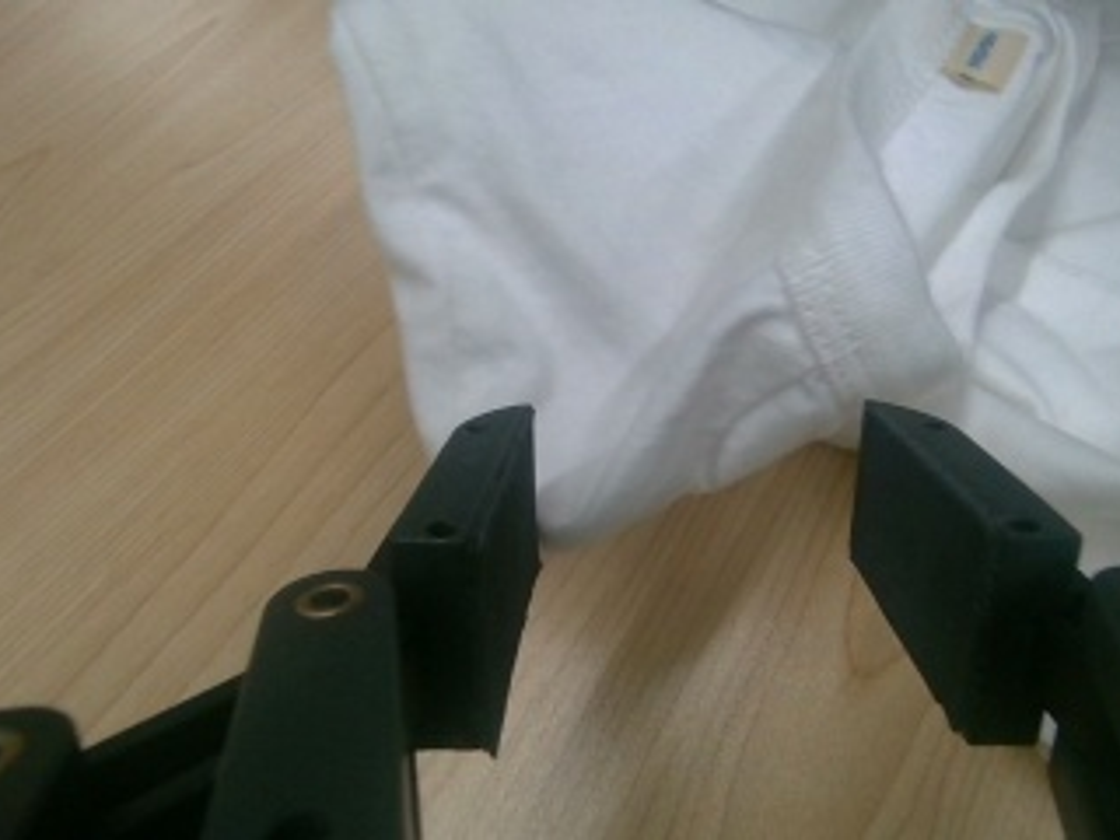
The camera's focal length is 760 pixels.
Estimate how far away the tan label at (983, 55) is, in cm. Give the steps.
Real size ≈ 1.3 cm
Endpoints: (959, 43), (1012, 69)
Apparent size = √((1012 - 959)² + (69 - 43)²) = 59 px
Depth = focal length · real size / apparent size = 760 · 1.3 / 59 = 16.7 cm
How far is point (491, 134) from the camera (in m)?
0.137
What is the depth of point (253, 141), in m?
0.229
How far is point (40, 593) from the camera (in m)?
0.163
